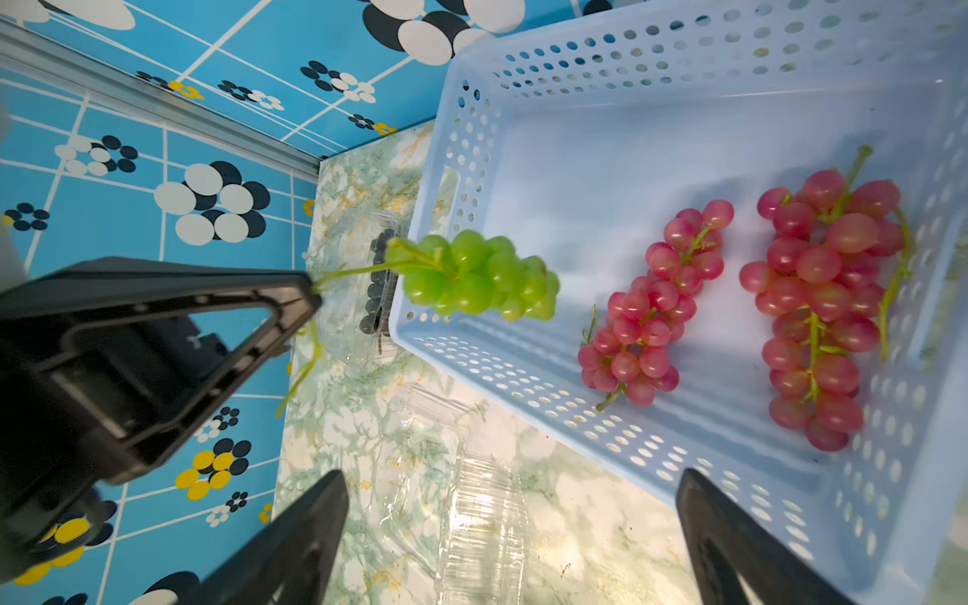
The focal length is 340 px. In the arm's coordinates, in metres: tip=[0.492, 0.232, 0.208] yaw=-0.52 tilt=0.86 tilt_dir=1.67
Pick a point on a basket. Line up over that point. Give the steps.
Basket: pixel (613, 118)
Where the gripper would land: (648, 416)
Gap right in the image ≈ -0.010 m
Gap up in the image ≈ 0.228 m
Image right, in the arm's axes = (cos(yaw), sin(yaw)) = (cos(-0.52), sin(-0.52)) = (0.868, -0.497)
Image up, in the arm's axes = (-sin(yaw), cos(yaw)) = (0.497, 0.868)
Move = gap right · image right + gap up · image up = -0.010 · (0.868, -0.497) + 0.228 · (0.497, 0.868) = (0.105, 0.203) m
Target = tip + move = (0.492, 0.232) + (0.105, 0.203) = (0.597, 0.435) m
Distance to move = √(0.105² + 0.203²) = 0.229 m
Lined up before the move (within 0.02 m)? 0.229 ≥ 0.02, so no
